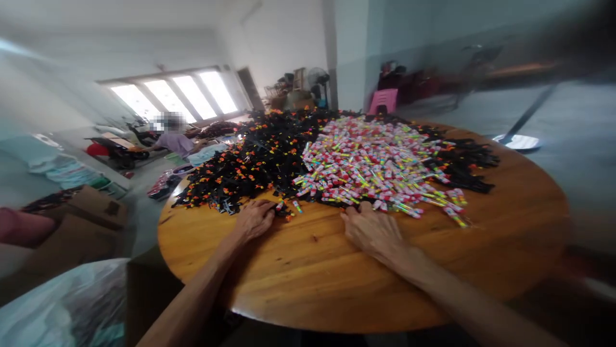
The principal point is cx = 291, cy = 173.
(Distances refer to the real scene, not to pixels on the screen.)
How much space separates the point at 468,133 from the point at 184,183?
120.9 cm

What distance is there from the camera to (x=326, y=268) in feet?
0.915

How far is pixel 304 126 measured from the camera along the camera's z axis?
1.763ft

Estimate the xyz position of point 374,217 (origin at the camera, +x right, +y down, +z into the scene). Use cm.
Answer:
(14.3, 10.1, 25.9)

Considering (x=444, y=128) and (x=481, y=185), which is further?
(x=444, y=128)

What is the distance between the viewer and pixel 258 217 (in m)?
0.344

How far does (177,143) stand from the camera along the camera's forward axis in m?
1.921

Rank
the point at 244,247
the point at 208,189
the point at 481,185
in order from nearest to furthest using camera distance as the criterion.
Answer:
the point at 244,247, the point at 481,185, the point at 208,189

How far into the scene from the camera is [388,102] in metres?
2.550

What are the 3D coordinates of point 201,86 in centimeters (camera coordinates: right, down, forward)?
(-373.1, -480.2, 624.9)

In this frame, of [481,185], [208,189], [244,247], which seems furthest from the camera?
[208,189]

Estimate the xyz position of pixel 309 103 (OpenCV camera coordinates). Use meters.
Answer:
(0.516, -2.688, 4.368)

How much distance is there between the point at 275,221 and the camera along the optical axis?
39.4cm

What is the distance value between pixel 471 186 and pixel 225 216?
653mm

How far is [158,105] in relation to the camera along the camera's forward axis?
593.7 centimetres

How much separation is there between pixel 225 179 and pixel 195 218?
184 mm

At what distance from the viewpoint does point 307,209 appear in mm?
404

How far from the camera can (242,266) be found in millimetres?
299

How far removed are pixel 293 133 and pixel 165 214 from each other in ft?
1.946

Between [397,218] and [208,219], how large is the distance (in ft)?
1.655

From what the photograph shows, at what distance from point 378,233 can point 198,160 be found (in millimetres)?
1697

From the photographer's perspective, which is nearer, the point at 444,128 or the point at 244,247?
the point at 244,247
